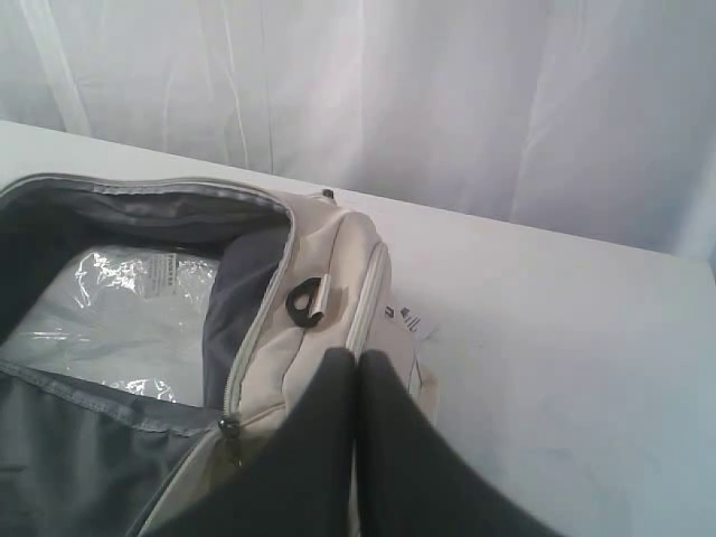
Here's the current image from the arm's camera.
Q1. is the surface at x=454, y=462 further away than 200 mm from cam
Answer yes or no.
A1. no

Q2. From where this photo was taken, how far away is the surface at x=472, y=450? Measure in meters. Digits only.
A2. 0.512

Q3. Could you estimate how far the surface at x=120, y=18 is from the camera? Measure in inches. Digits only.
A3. 33.7

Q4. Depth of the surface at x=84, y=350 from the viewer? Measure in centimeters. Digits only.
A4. 53.1

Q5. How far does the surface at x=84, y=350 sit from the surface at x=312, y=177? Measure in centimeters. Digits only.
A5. 49.2

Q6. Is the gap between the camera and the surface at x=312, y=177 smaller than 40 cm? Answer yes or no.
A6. no

